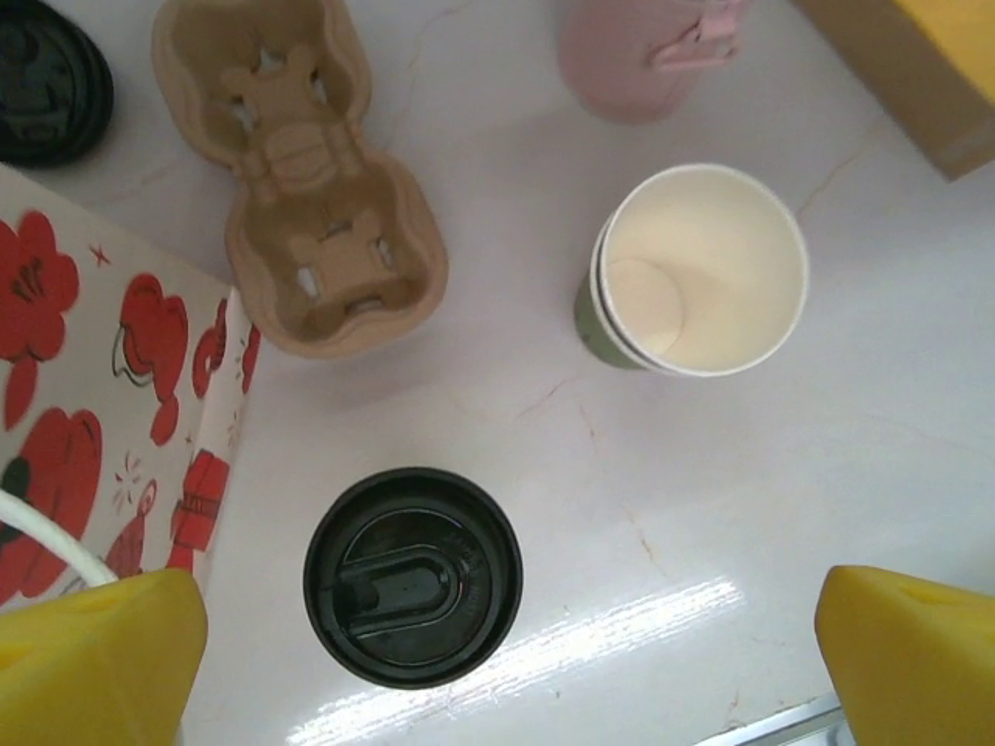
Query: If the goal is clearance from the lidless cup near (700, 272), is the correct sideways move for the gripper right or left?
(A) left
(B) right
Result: A
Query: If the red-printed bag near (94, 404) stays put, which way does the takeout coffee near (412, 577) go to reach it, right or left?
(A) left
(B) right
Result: A
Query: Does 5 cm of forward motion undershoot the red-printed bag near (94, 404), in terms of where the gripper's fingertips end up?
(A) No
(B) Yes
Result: B
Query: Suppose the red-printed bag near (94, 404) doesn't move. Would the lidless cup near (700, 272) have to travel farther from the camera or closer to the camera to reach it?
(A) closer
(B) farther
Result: A
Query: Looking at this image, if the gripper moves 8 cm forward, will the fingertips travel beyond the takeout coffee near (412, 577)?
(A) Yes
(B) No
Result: B
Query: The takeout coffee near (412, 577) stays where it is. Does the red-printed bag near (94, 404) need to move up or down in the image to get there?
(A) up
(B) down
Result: B
